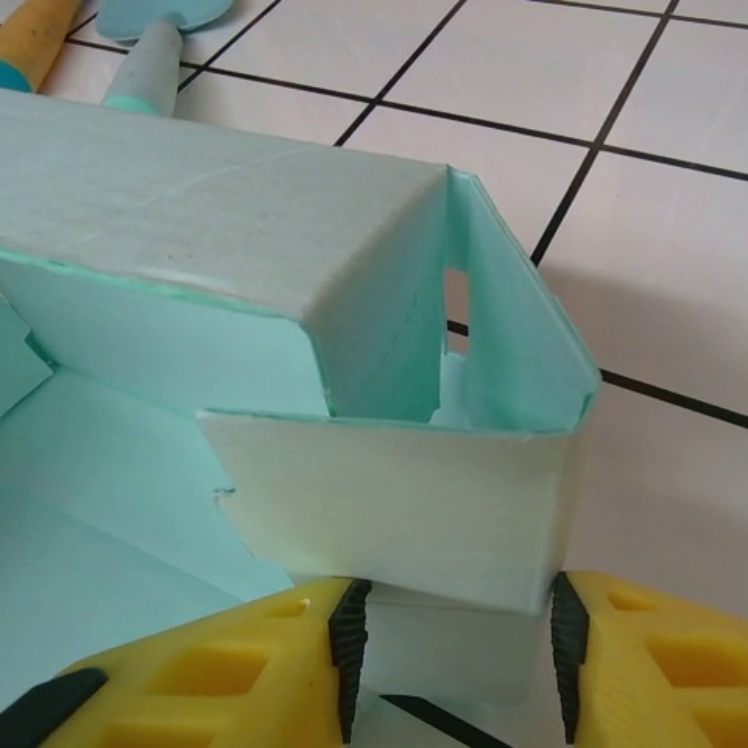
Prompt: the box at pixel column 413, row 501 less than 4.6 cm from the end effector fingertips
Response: yes

